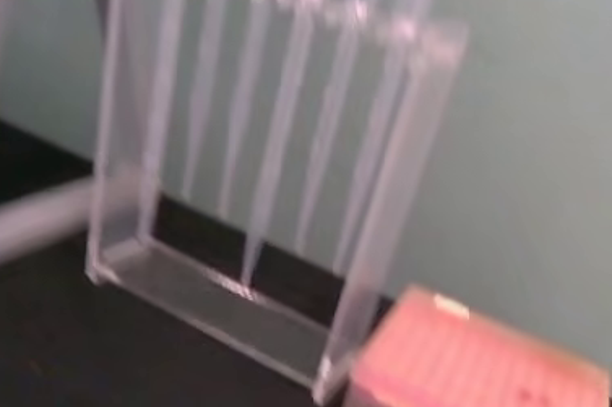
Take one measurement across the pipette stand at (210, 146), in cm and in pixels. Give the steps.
Real span ≈ 15.9 cm
Edges: (102, 110), (406, 213)
Span in the image = sqrt((406 - 102)^2 + (213 - 110)^2) = 321 px
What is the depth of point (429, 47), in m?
0.26
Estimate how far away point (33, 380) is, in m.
0.29
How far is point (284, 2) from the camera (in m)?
0.27
